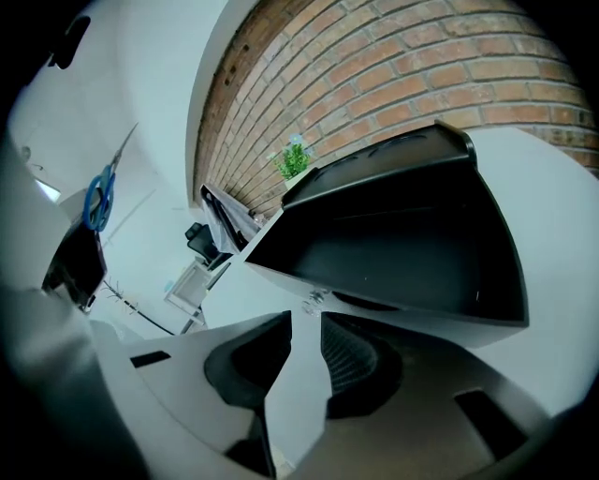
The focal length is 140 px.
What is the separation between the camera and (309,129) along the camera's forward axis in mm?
459

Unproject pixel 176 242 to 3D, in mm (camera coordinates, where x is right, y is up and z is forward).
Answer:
(-2316, -11, 2094)

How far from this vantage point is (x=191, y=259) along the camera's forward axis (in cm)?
223.9

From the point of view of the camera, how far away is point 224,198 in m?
1.016

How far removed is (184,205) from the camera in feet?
7.210

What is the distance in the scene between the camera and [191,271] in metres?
1.956

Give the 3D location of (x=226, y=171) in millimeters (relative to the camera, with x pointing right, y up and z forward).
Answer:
(-584, 547, 953)

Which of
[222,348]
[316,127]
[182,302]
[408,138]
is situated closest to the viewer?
[222,348]

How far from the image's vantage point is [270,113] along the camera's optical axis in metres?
0.467

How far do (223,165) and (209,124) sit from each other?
0.320 m

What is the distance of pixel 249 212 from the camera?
1.223 metres

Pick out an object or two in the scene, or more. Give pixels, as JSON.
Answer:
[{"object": "container", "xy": [403, 244]}]

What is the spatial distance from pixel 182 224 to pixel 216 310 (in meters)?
2.826

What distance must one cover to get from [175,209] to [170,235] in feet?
1.653

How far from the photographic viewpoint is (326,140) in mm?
461

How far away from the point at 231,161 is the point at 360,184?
3.328 feet

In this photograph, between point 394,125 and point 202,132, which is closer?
point 394,125

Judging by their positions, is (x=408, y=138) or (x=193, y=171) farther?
(x=193, y=171)
